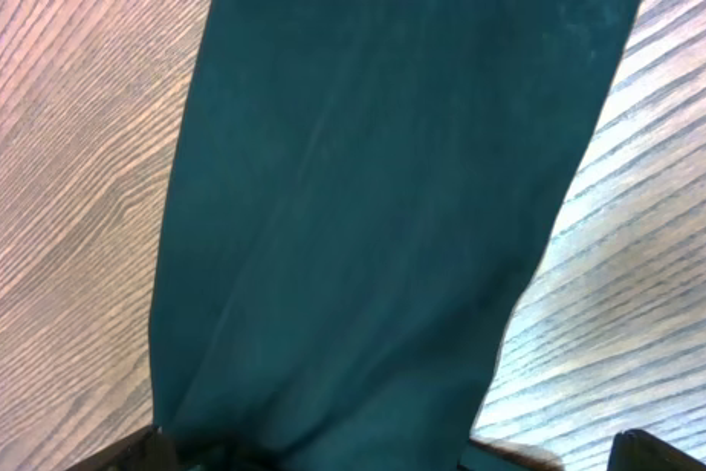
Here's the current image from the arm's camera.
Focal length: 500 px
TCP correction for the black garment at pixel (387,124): 0 cm to the left and 4 cm up
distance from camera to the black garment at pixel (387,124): 25 cm
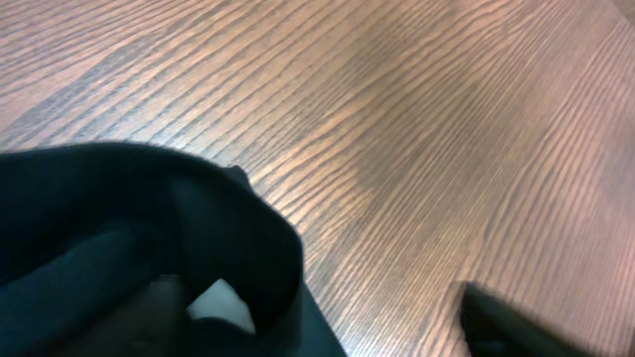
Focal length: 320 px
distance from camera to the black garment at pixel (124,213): 18 cm
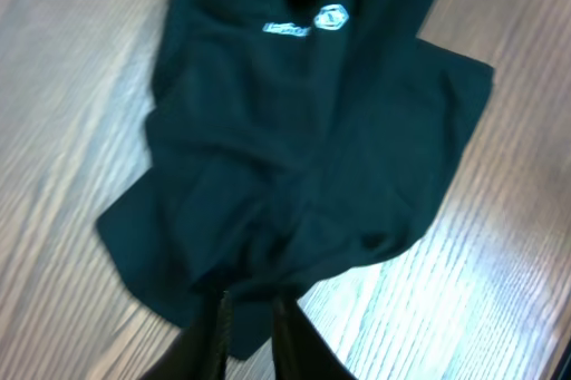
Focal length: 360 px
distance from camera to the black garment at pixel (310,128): 31 cm
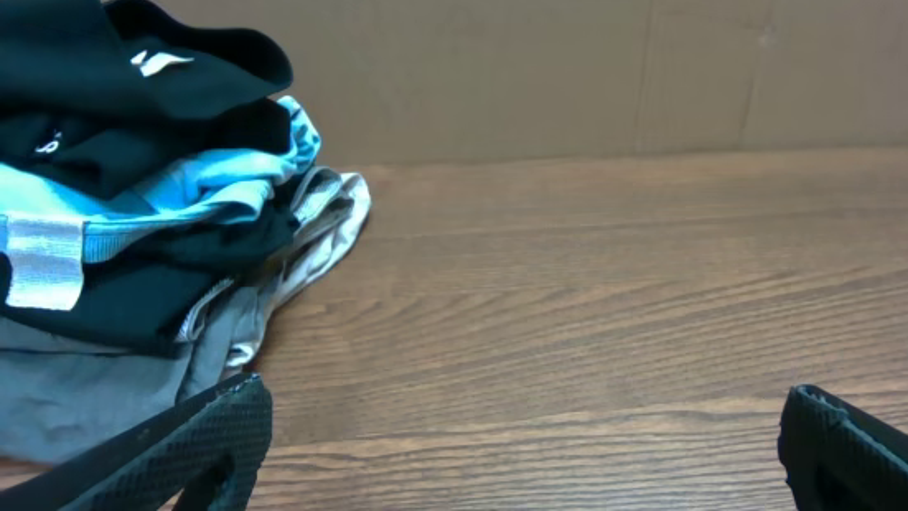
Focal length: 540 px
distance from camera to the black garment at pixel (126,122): 26 cm
